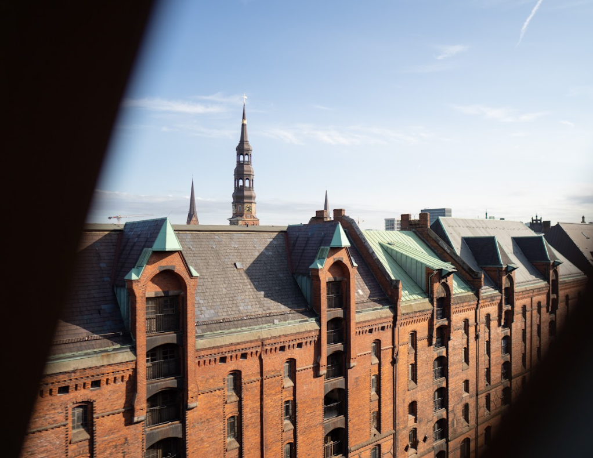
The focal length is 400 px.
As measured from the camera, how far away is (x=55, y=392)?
53.0 ft

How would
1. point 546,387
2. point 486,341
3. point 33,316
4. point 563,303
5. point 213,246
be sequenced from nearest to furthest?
point 546,387 → point 33,316 → point 213,246 → point 486,341 → point 563,303

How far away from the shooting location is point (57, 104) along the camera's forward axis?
1108cm

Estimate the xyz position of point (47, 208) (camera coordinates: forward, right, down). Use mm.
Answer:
(13594, -8370, -693)

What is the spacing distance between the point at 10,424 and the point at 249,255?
47.7 ft

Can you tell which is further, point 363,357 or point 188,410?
point 363,357

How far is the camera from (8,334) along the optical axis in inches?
551

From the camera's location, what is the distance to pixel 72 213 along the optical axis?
1445 cm

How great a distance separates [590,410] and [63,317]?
18.7m

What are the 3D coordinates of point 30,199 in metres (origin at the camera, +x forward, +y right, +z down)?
(12.84, -8.46, -0.95)

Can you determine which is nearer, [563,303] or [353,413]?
[353,413]

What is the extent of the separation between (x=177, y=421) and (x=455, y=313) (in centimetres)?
2308

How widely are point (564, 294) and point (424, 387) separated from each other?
27261 millimetres

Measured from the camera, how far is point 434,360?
31.8 metres

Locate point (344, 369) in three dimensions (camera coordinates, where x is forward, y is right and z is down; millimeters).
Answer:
(25625, 3075, 8892)

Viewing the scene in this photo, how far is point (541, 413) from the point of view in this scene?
6.01 metres

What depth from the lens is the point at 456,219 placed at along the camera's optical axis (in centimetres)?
4497

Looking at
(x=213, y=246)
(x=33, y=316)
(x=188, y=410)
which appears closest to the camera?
(x=33, y=316)

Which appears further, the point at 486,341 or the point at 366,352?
the point at 486,341

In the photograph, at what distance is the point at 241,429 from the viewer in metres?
21.2

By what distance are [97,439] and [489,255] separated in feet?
119

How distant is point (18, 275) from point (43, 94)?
6929 millimetres

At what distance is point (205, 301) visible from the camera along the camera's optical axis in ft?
71.7
